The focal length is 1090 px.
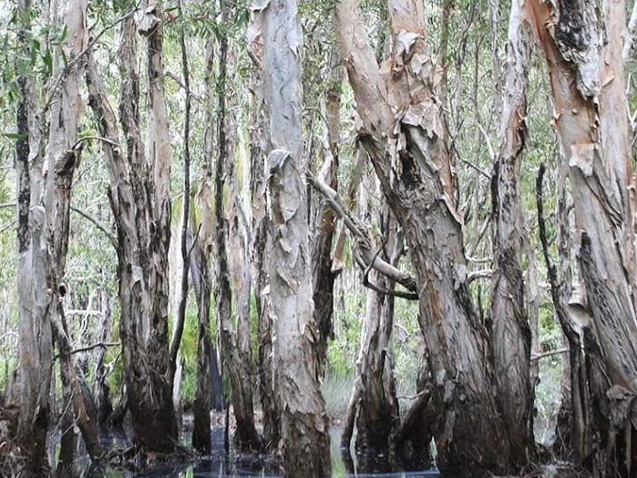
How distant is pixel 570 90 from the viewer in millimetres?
8331

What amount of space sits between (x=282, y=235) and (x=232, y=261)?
35.9 feet

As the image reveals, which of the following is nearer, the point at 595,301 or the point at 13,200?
the point at 595,301

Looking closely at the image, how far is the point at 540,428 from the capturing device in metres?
19.7

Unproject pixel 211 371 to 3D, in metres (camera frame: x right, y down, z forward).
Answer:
(-1.48, 1.84, 15.00)

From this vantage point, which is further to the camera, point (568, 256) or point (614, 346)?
point (568, 256)

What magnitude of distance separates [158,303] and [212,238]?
3.17 m

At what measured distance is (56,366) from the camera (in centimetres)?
1849

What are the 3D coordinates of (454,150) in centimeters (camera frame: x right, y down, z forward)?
(158, -103, 1276)

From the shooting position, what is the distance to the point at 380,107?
376 inches

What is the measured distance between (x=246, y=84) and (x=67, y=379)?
8241 mm

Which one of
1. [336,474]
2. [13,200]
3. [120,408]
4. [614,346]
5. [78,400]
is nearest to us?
[614,346]

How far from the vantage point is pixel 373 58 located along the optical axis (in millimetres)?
9860

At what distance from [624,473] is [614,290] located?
1417 millimetres

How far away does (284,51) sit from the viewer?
6.99 metres

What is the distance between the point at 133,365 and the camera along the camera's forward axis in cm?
1312

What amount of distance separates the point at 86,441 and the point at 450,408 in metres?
4.32

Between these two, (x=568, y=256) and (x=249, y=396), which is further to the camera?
(x=249, y=396)

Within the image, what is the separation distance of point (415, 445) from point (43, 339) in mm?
6210

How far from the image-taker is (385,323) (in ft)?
43.4

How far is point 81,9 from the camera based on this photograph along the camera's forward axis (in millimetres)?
11863

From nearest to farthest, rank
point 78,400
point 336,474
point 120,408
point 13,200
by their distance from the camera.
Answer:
1. point 78,400
2. point 336,474
3. point 120,408
4. point 13,200

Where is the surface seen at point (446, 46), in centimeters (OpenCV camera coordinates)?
(188, -283, 1608)
